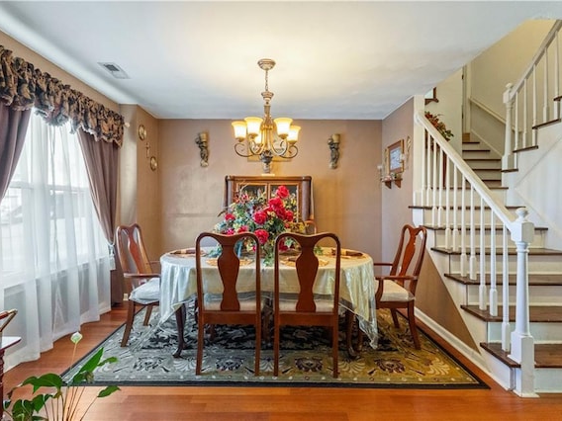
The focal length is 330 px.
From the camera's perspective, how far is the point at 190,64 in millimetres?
2816

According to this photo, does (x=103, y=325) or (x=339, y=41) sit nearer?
(x=339, y=41)

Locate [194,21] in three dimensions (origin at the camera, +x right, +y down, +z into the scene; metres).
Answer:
(-0.55, -1.22, 2.14)

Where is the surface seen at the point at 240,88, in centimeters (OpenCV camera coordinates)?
(-41, -126, 344)

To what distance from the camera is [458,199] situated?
3.31 m

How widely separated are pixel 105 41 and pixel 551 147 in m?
3.84

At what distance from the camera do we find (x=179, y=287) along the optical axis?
7.78 ft

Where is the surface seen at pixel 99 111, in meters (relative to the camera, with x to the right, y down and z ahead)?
(-1.86, -1.02, 3.41)

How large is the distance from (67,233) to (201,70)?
1914 millimetres

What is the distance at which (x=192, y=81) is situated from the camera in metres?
3.23

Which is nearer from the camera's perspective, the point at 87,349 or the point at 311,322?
the point at 311,322

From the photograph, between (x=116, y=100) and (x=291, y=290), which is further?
(x=116, y=100)

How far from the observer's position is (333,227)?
4.77 metres

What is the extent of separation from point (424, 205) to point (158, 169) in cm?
348

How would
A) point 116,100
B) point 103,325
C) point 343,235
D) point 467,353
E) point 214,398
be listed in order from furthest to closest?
point 343,235, point 116,100, point 103,325, point 467,353, point 214,398

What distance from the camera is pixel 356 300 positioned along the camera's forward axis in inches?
92.7

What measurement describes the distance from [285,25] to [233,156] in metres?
2.71

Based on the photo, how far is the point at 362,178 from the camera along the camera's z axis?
4.77m

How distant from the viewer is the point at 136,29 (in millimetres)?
2242

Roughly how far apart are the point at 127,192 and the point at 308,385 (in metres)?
3.06

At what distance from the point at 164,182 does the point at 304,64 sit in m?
2.78

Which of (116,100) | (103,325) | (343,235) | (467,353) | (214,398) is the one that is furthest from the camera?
(343,235)

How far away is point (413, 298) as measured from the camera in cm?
269
